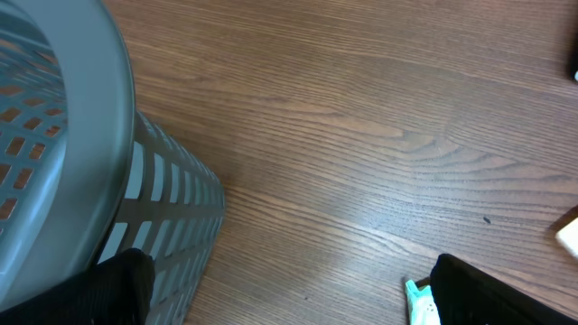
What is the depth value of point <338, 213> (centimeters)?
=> 34.2 cm
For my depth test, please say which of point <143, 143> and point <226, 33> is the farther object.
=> point <226, 33>
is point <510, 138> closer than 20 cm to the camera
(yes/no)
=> no
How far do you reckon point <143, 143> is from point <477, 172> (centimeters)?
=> 34.8 cm
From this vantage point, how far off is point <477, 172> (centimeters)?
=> 33.6 cm
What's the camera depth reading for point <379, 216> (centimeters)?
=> 33.7 cm
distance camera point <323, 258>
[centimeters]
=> 33.5 cm
